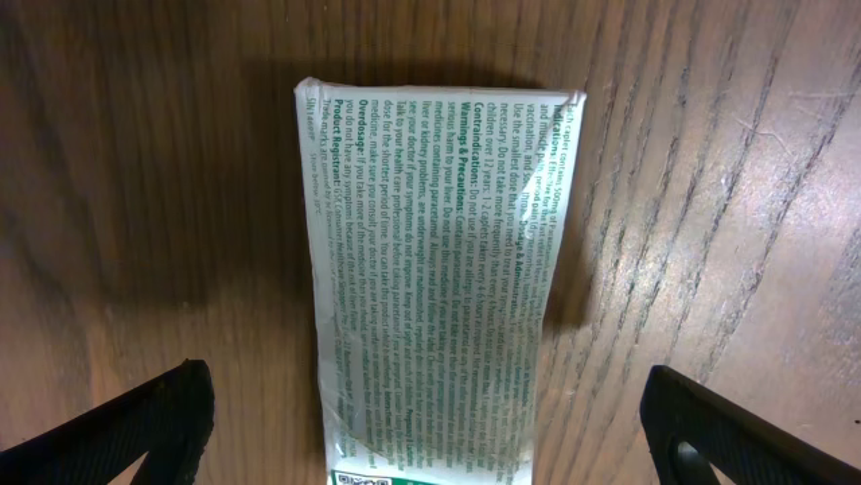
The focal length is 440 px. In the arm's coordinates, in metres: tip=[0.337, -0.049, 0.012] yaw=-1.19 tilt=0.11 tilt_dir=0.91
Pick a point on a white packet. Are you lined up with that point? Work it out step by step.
White packet: at (437, 163)
Where the gripper would land: (425, 401)
Offset right in the picture ≈ 0.002 m
Offset up in the picture ≈ 0.052 m
Picture right, in the arm's axes = (cos(yaw), sin(yaw)) = (cos(-1.19), sin(-1.19)) = (0.372, -0.928)
Picture up, in the arm's axes = (-sin(yaw), cos(yaw)) = (0.928, 0.372)
Move = offset right · picture right + offset up · picture up = 0.002 · (0.372, -0.928) + 0.052 · (0.928, 0.372) = (0.049, 0.017) m
New position = tip + move = (0.337, -0.049) + (0.049, 0.017) = (0.386, -0.032) m
Distance to move = √(0.049² + 0.017²) = 0.052 m
Lined up (within 0.02 m)? 0.052 ≥ 0.02, so no
